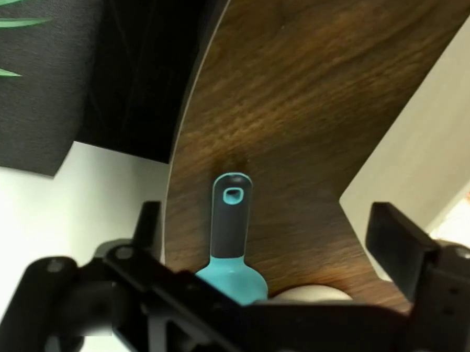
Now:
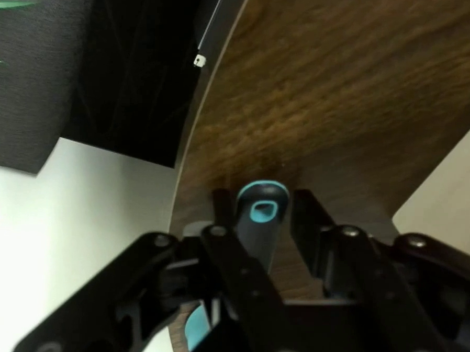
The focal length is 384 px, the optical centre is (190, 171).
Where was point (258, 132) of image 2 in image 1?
[227, 136]
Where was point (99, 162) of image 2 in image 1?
[111, 163]
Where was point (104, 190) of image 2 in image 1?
[117, 190]
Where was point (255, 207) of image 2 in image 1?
[227, 193]
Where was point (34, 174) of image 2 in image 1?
[51, 176]
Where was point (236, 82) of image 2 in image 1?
[208, 101]
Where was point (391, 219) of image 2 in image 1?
[338, 200]
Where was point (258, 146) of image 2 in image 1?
[228, 147]
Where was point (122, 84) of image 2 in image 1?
[131, 89]
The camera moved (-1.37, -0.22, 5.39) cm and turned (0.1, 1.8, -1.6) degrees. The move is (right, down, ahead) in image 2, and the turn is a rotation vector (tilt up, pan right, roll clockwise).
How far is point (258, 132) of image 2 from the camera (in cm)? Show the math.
Same point in image 1: (227, 136)
Lens distortion: small
Corrected for the turn = (227, 136) rotated by (-0.1, -1.8, 1.6) degrees = (216, 138)
Parallax in x = 216 - 258 = -42 px
Pixels from centre = 216 - 190 = 26 px
Depth = (focal length * move right - pixels from centre * move ahead) / parallax = (384 * (-1.37) - 26 * 5.39) / (-42) = (-526.08 - 140.14) / (-42) = -666.22 / (-42) = 15.9 cm
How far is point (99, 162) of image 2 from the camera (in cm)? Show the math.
Same point in image 1: (111, 163)
Lens distortion: small
Corrected for the turn = (111, 163) rotated by (-0.1, -1.8, 1.6) degrees = (99, 161)
Parallax in y = 161 - 162 = -1 px, too small to triangulate
Estimated depth: about 113.8 cm
